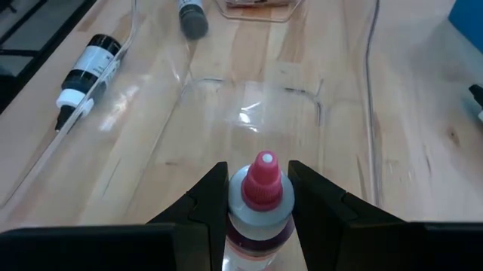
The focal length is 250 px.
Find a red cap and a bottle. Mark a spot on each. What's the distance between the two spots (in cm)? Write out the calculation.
Red cap: pixel (262, 191), depth ≈ 8.0 cm
Bottle: pixel (260, 226), depth ≈ 8.3 cm
Difference across the image ≈ 1.3 cm
Depth difference = 8.3 − 8.0 = 0.3 cm
Total distance = √(difference across the image² + depth difference²) = √(1.3² + 0.3²) = 1.3 cm
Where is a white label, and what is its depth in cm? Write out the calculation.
Location: (96, 57)
Edge pixels: (82, 54), (104, 68)
Size in the image = √((104 − 82)² + (68 − 54)²) = 26 px
Physical size ≈ 2.7 cm
Distance = focal length × physical size / size in the image = 250 × 2.7 / 26 = 26.0 cm
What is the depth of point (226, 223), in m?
0.091
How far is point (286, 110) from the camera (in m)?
0.240
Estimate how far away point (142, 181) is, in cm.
20.7
